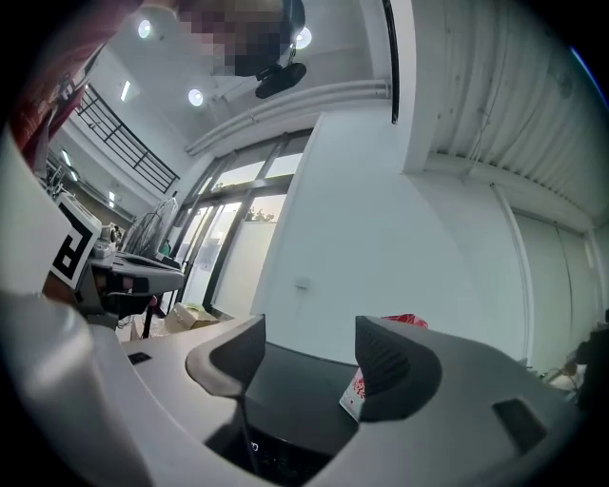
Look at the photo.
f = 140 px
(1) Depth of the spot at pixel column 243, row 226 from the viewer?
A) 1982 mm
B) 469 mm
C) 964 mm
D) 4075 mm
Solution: A)
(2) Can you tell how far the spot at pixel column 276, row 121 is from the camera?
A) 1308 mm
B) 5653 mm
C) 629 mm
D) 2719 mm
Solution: D)
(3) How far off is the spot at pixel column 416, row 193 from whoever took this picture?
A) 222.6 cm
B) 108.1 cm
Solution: B)
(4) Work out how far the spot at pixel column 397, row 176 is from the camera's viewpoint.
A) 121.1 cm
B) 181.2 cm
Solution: A)
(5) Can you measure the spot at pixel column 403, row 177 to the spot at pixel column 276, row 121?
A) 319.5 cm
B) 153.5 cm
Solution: A)
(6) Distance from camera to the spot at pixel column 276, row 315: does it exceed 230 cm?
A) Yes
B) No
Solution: B)
